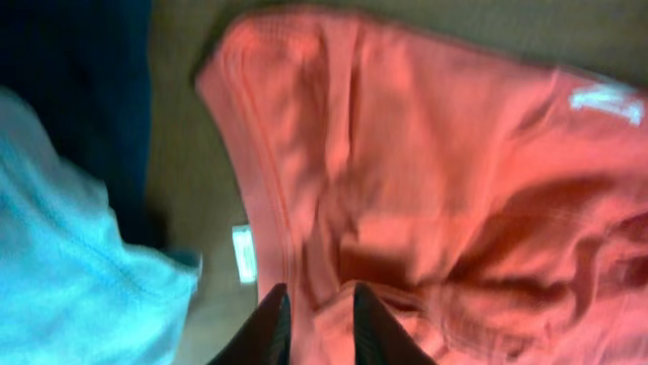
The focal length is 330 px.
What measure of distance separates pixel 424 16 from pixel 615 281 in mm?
220

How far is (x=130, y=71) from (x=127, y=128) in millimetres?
27

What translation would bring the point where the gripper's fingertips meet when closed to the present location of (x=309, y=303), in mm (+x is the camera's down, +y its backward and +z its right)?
(42, -112, -9)

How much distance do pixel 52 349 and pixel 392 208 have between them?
16.0cm

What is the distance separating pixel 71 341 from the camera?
0.129m

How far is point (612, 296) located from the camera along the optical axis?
22.7 centimetres

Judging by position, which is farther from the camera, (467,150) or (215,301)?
(215,301)

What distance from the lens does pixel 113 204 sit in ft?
0.517

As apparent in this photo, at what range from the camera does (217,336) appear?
8.27 inches

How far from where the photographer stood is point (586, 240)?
0.206 metres

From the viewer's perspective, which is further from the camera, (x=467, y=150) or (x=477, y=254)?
(x=477, y=254)

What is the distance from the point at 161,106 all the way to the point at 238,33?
0.182ft

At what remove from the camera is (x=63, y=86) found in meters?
0.133

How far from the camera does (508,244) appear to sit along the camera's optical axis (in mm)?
202

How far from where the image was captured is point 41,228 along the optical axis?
0.354ft

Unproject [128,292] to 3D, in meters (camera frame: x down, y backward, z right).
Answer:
(0.045, -0.136, -0.082)

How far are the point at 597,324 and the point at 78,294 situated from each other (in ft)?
1.079

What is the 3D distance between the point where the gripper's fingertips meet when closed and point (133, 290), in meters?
0.090

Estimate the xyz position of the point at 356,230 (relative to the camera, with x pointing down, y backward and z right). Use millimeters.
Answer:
(27, -184, 17)

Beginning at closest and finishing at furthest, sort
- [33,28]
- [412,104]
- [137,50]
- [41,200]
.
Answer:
1. [41,200]
2. [33,28]
3. [137,50]
4. [412,104]

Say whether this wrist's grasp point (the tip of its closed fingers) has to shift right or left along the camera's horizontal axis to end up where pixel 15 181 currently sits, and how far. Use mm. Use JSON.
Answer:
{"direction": "left", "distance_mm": 92}

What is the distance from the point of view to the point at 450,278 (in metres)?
0.199

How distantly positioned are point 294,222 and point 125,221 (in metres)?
0.088

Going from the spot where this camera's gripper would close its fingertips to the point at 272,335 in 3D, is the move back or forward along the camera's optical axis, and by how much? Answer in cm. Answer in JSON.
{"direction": "back", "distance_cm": 2.9}

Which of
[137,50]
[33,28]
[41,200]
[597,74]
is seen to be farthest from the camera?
[597,74]

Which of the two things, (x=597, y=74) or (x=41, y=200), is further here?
(x=597, y=74)

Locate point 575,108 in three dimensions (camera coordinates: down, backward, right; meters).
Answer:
(-0.042, -0.185, 0.142)
